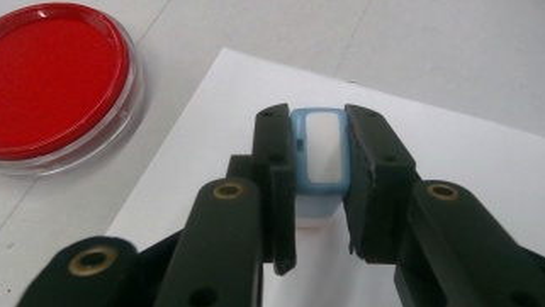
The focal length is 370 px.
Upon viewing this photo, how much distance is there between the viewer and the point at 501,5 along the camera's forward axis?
16.8 cm

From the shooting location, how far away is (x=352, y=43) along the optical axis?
0.17 metres

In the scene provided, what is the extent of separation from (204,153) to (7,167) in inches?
2.93

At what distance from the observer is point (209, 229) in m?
0.07

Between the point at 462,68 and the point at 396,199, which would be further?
the point at 462,68

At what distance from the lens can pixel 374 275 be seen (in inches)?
4.82

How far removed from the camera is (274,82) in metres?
0.16

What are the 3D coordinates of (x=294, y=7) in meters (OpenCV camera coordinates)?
(0.011, -0.069, 0.178)

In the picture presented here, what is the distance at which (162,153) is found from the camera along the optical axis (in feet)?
0.49

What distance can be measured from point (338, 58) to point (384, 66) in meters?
0.02

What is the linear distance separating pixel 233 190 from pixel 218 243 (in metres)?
0.02

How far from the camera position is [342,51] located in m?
0.16

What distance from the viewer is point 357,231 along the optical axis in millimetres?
92

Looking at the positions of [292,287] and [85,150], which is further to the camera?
[85,150]

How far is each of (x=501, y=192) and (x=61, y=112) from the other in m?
0.17

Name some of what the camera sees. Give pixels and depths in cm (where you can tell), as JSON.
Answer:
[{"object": "white paper sheet", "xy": [474, 190]}, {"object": "blue stamp", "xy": [318, 161], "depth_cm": 10.1}]

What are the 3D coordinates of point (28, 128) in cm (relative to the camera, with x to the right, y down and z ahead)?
(-9.4, -1.0, 14.6)

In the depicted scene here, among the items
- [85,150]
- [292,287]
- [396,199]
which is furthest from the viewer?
[85,150]
